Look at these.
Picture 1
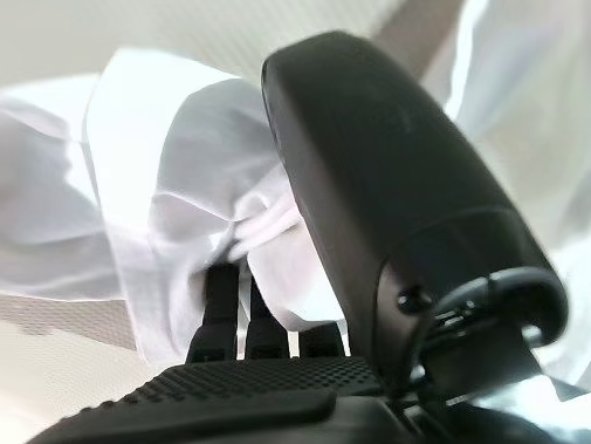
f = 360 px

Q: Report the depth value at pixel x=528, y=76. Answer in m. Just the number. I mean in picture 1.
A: 0.164
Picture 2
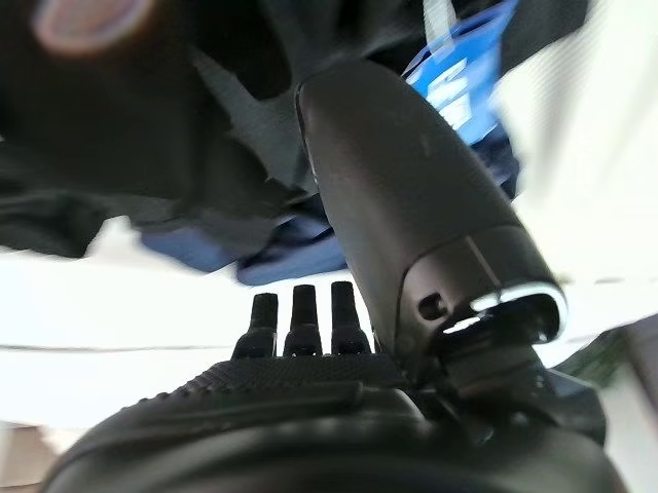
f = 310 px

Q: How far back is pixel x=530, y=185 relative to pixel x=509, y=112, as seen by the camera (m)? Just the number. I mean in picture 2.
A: 0.128
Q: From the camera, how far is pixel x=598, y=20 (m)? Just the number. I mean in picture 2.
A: 0.268
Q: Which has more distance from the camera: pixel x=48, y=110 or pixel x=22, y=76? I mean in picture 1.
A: pixel x=22, y=76
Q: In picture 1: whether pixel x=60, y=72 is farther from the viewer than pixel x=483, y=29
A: Yes.
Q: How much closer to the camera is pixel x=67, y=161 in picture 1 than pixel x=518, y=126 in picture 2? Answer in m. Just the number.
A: 0.192
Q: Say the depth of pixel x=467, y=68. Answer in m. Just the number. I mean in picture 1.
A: 0.155
